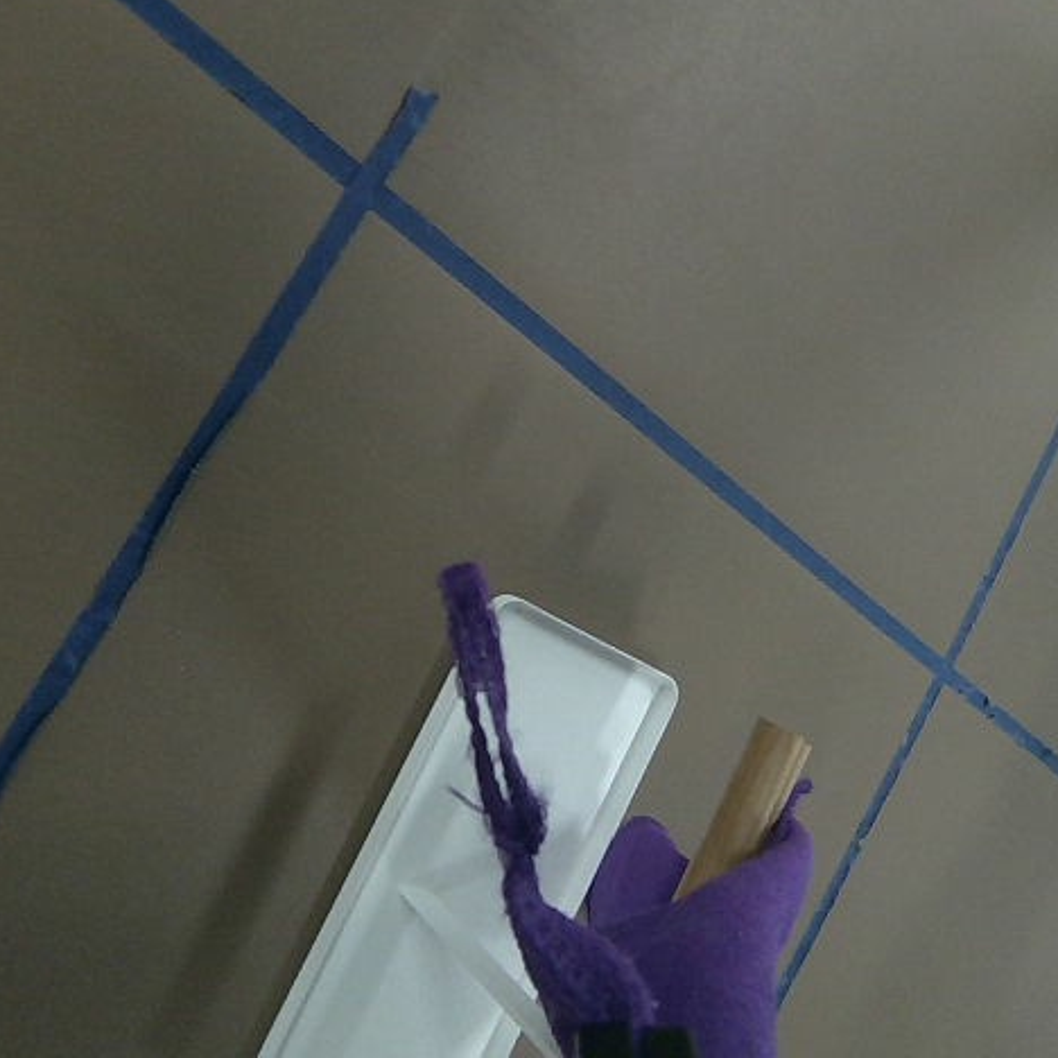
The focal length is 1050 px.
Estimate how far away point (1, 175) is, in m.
0.30
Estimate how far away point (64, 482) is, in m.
0.32
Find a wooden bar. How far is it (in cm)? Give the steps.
Position in the image: (753, 787)
Endpoints: (716, 805), (767, 829)
Size in pixels = sqrt((767 - 716)**2 + (829 - 805)**2) = 56 px
True size ~ 1.7 cm
Distance from the camera = focal length * true size / size in pixels = 1050 * 1.7 / 56 = 31.9 cm
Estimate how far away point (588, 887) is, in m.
0.46
